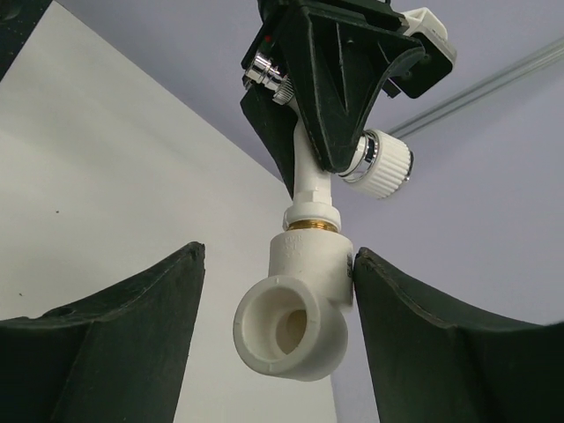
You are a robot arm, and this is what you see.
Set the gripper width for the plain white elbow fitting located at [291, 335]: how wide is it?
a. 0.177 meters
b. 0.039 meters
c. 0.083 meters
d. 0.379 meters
b. 0.039 meters
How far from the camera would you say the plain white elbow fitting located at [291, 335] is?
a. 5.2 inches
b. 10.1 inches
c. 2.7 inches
a. 5.2 inches
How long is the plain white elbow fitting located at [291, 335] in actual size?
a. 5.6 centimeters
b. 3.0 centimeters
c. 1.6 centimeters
a. 5.6 centimeters
